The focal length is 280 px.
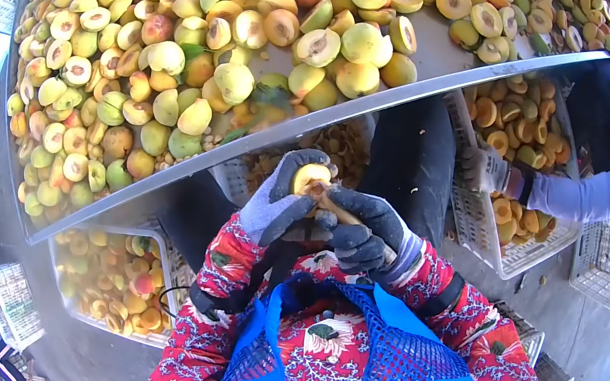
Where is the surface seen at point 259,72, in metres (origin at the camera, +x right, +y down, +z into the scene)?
(-0.069, -0.188, 0.410)

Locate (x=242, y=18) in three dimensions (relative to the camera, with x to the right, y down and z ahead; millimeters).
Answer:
(-87, -259, 352)

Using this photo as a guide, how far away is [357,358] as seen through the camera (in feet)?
0.783

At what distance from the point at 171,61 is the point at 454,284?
503 mm

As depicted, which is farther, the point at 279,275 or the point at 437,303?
the point at 279,275

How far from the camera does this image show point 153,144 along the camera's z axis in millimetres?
406

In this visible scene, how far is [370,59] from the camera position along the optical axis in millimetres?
339

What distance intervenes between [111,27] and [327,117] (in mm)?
431

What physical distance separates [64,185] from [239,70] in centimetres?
41.9

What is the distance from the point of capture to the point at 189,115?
362mm

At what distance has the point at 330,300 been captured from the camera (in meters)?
0.377

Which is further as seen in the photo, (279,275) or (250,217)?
(279,275)

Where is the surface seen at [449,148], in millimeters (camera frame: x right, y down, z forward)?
(255, -74, 440)

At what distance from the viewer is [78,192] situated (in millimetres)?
402

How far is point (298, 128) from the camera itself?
0.365m

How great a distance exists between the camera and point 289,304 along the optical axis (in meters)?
0.369

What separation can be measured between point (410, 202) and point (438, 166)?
0.259 feet

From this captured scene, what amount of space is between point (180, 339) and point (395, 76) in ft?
1.566

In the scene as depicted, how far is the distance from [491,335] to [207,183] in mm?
552

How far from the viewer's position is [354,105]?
357 mm
